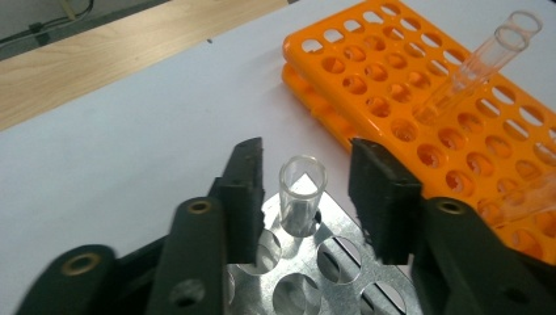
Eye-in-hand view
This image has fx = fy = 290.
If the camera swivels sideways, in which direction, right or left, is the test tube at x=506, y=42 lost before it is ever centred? left
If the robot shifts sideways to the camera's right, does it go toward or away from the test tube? toward
